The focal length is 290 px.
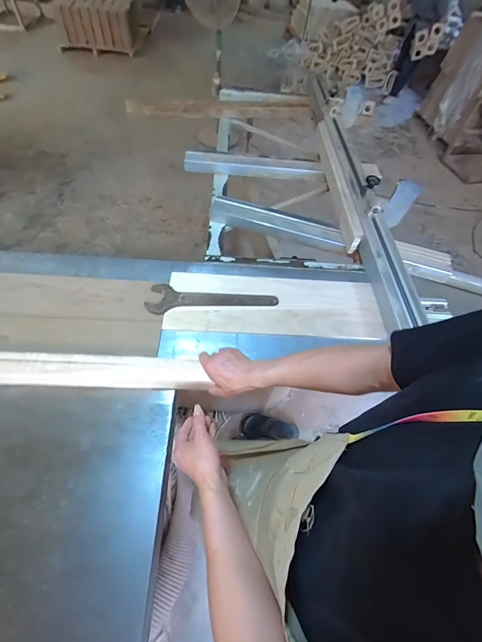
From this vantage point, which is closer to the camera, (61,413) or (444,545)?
(444,545)

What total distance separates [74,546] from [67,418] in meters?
0.23

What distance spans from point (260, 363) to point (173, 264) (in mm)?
446

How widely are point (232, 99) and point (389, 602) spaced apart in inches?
86.59

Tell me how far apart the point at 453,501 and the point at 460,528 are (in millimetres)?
14

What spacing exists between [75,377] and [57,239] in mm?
2047

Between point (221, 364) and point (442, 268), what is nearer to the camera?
point (221, 364)

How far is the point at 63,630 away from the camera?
0.43 meters

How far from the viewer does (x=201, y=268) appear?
872 mm

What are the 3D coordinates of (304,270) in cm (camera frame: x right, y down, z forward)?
(20.0, -15.9, 90.6)

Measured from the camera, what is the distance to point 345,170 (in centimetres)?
113.8

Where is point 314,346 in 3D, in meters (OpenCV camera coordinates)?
(0.196, 0.067, 0.760)

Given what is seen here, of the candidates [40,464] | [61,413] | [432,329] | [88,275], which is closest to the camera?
[432,329]

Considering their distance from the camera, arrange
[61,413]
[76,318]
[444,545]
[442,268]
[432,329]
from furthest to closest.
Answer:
[442,268] > [76,318] > [61,413] > [432,329] > [444,545]

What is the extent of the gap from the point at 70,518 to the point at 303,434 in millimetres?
1198

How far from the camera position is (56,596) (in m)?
0.45

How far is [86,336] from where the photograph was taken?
0.71 meters

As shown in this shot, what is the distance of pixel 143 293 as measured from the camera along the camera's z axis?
2.566 ft

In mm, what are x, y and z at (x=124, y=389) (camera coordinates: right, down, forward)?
(-262, 153, 642)

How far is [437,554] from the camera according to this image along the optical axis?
173 mm

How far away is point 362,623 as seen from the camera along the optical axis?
193mm

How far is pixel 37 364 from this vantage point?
594mm

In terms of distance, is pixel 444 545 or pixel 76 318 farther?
pixel 76 318
